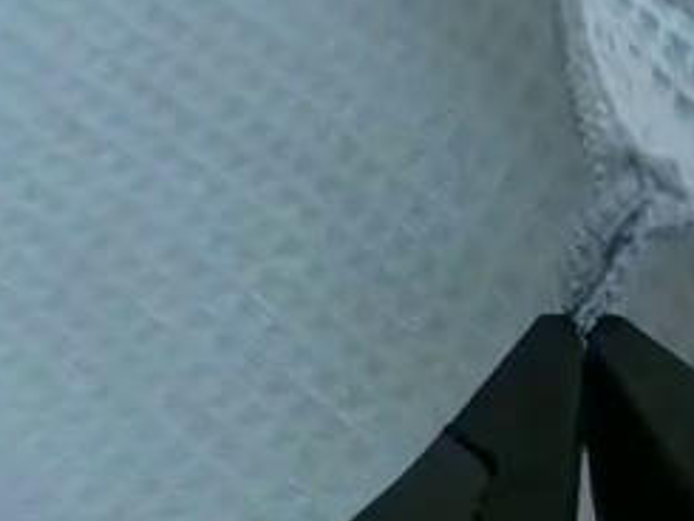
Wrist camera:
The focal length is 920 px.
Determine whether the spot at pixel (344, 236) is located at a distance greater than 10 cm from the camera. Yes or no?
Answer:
Yes.
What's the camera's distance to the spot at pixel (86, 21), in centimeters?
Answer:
~20.3 cm.
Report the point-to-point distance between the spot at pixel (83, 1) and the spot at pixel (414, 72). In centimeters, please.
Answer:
~7.6 cm.
